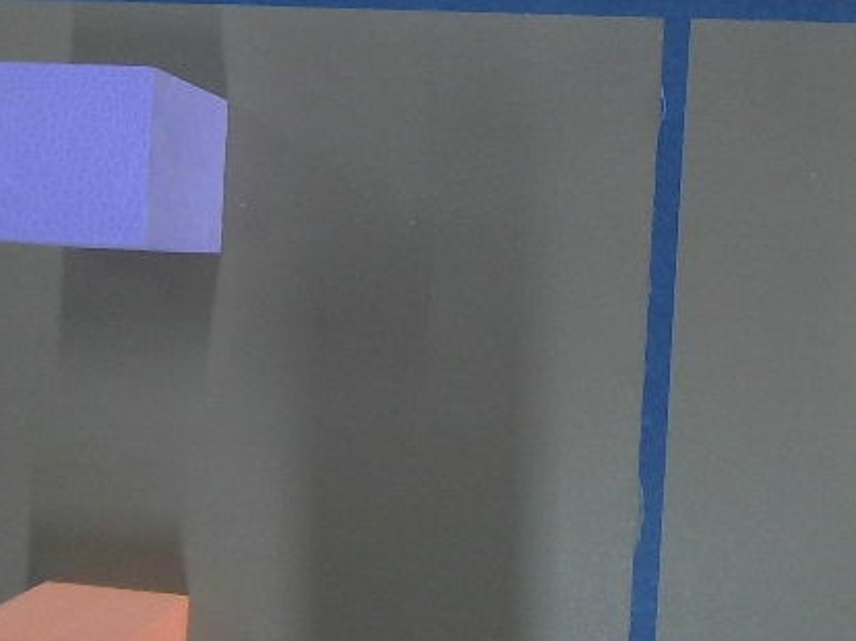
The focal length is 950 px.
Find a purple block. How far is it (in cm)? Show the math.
Pixel: (104, 156)
Edge pixels: (97, 247), (107, 67)
Apparent size = sqrt((107 - 97)^2 + (247 - 67)^2) = 180 px
Physical size ≈ 6.0 cm
Depth = focal length * physical size / apparent size = 950 * 6.0 / 180 = 31.7 cm
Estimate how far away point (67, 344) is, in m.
0.38
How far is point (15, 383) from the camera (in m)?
0.38
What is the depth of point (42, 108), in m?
0.32
